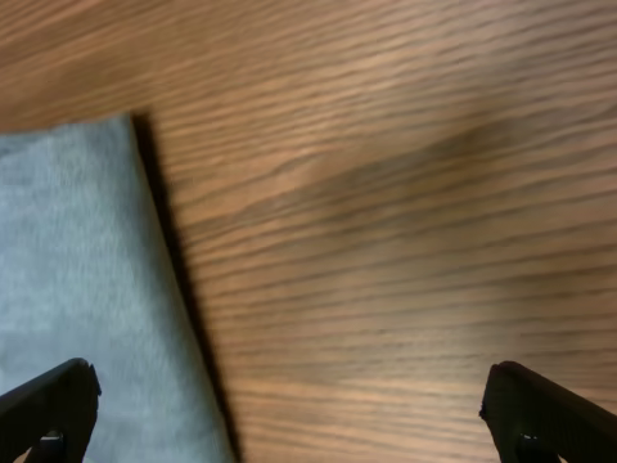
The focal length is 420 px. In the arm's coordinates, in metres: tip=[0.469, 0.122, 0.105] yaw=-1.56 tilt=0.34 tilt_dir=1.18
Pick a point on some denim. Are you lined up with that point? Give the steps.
Denim: at (30, 284)
Going straight down, the gripper lands at: (365, 238)
Gap right in the image ≈ -0.192 m
Gap up in the image ≈ -0.042 m
Image right, in the arm's axes = (cos(yaw), sin(yaw)) = (cos(-1.56), sin(-1.56)) = (0.011, -1.000)
Image up, in the arm's axes = (-sin(yaw), cos(yaw)) = (1.000, 0.011)
Move = gap right × image right + gap up × image up = -0.192 × (0.011, -1.000) + (-0.042) × (1.000, 0.011) = (-0.044, 0.192) m
Target = tip + move = (0.469, 0.122) + (-0.044, 0.192) = (0.425, 0.314) m
Length of the move = √((-0.044)² + 0.192²) = 0.197 m
Lined up (within 0.02 m)? 0.197 ≥ 0.02, so no
